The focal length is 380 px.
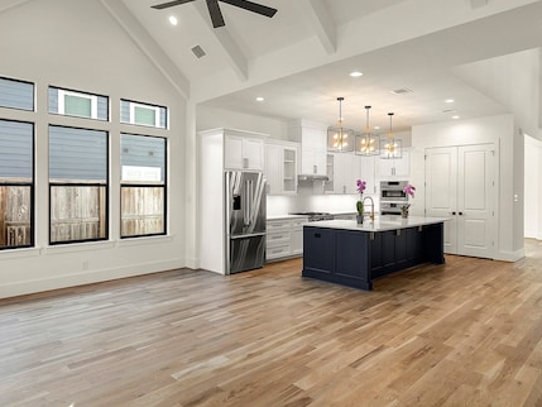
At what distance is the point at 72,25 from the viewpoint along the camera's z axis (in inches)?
212

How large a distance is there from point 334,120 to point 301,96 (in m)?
2.34

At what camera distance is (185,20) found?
209 inches

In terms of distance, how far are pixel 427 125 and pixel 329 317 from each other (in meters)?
6.01

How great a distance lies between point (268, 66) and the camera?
526 centimetres

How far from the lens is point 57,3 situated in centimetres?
521

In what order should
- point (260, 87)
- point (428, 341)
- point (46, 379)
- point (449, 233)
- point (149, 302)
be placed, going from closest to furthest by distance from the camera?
point (46, 379), point (428, 341), point (149, 302), point (260, 87), point (449, 233)

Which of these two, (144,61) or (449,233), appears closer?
(144,61)

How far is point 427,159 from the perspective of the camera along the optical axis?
855 centimetres

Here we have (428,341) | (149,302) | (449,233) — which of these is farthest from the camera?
(449,233)

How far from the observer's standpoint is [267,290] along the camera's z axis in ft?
17.6

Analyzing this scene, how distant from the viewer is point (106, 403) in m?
2.58

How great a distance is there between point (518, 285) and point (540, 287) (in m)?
0.26

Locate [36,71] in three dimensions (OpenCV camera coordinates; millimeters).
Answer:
(-3165, -1783, 5071)

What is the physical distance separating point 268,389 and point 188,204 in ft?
15.0

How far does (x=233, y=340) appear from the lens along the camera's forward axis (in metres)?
3.60

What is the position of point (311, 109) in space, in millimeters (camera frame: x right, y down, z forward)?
(764, -1787, 7149)

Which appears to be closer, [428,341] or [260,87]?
[428,341]

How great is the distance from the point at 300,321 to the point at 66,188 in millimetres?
3837

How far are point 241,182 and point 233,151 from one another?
0.56 meters

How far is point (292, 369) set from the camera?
3.04 meters

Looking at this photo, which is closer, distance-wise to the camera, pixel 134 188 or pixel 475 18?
pixel 475 18

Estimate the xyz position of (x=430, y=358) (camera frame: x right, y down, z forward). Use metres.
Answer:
(1.32, 1.28, 3.24)
